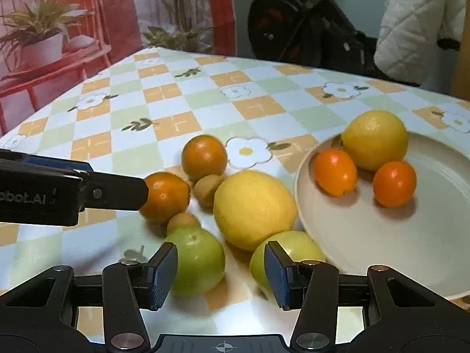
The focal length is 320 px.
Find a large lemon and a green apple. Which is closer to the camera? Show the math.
Large lemon: at (255, 208), depth ≈ 20.5 cm
Green apple: at (201, 269), depth ≈ 18.5 cm
Comparison: 18.5 < 20.5
Closer: green apple
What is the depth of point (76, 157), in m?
0.35
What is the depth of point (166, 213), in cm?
23.8
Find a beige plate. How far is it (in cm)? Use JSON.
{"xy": [447, 238], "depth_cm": 20.4}
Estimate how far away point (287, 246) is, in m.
0.18
